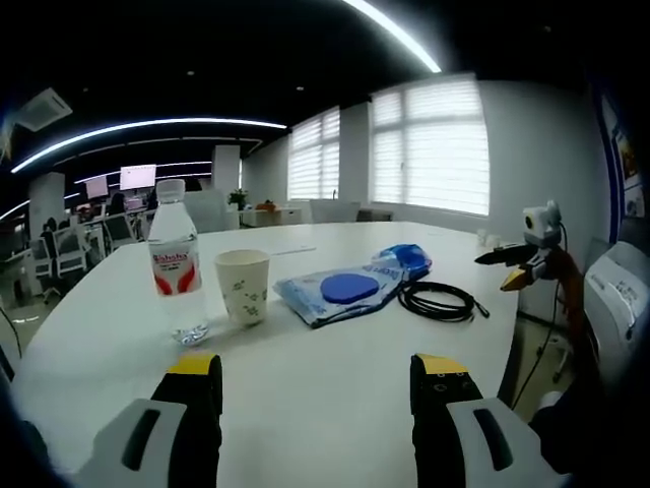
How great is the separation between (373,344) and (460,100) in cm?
280.3

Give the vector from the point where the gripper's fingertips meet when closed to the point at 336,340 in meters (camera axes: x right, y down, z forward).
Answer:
(0.021, 0.043, 0.108)

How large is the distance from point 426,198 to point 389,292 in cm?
237.7

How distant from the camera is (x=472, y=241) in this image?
3.094 ft

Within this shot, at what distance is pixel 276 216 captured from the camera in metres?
3.398

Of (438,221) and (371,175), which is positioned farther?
(371,175)

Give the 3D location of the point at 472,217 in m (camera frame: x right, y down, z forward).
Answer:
(1.577, -0.424, 1.799)

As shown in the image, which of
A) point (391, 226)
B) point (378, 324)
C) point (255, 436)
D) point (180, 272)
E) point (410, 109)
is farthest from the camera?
point (410, 109)

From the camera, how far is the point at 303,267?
0.489m

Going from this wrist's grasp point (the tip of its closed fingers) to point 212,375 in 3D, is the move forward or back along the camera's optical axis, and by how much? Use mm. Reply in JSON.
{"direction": "back", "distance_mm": 45}

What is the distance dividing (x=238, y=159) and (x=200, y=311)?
21.096 ft

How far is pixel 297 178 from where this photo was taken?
4.405m

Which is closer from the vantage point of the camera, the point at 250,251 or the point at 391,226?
the point at 250,251

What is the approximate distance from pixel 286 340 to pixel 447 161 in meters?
2.557

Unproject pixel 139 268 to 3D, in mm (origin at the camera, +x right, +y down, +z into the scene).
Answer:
(-488, 30, 428)

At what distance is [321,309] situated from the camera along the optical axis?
28.0 cm

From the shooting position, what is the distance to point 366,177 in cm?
292.0

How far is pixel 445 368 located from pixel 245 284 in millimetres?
205

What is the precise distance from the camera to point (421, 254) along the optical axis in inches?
19.01

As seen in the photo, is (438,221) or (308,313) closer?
(308,313)

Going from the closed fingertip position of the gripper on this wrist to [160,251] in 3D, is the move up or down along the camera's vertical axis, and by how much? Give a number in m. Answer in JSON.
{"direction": "up", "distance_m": 0.056}

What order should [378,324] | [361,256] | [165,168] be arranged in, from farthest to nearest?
[165,168]
[361,256]
[378,324]

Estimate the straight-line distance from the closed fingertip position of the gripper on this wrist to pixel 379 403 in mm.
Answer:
87

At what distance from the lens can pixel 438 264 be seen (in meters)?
0.527

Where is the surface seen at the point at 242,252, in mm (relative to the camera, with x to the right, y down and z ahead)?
(-103, -7, 270)

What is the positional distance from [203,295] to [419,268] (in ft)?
1.351

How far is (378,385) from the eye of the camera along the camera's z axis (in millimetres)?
162
